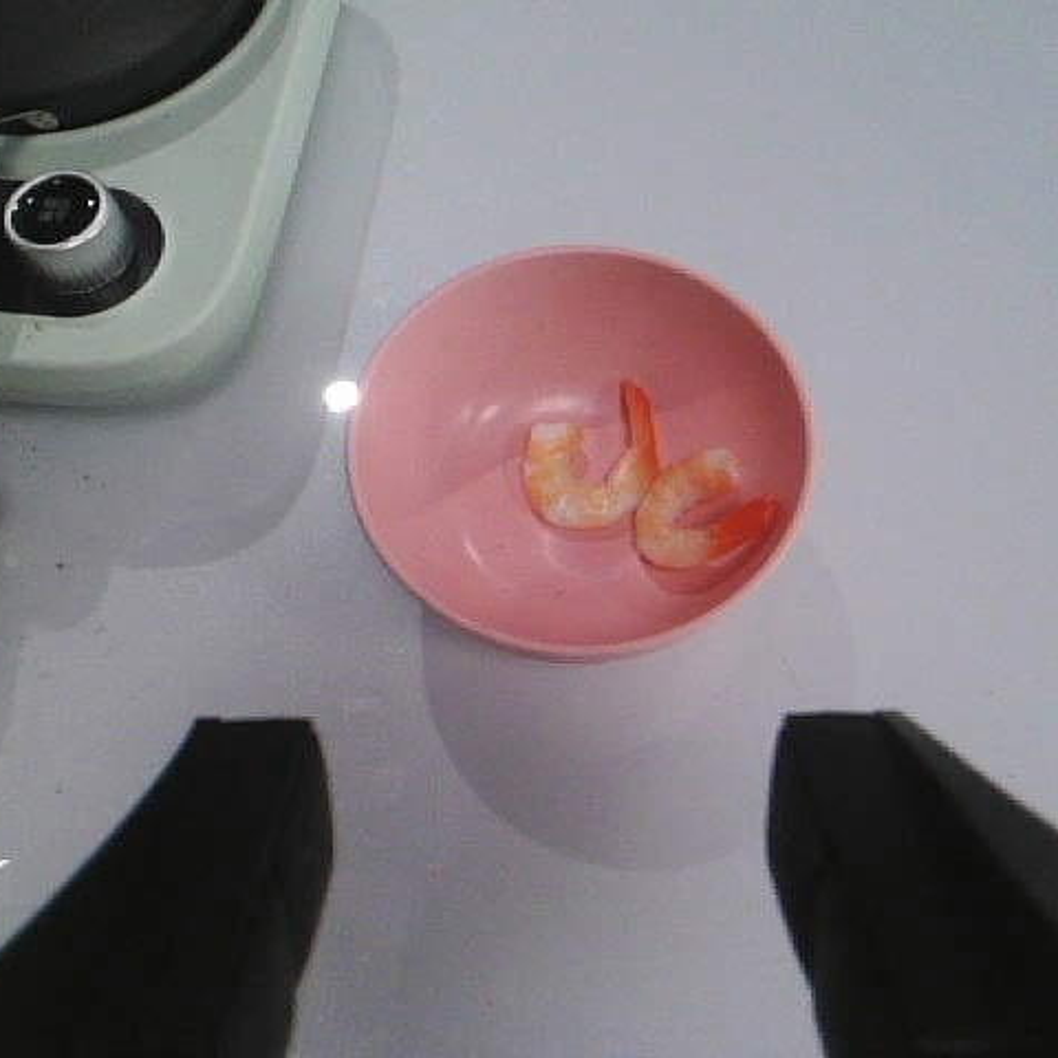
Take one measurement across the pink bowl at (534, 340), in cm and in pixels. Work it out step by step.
Physical size ~ 13.3 cm
Edge pixels: (349, 452), (812, 452)
Size in the image = 812 - 349 = 463 px
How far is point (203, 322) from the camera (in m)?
0.34
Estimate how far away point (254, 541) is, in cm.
36.7
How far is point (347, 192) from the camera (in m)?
0.43
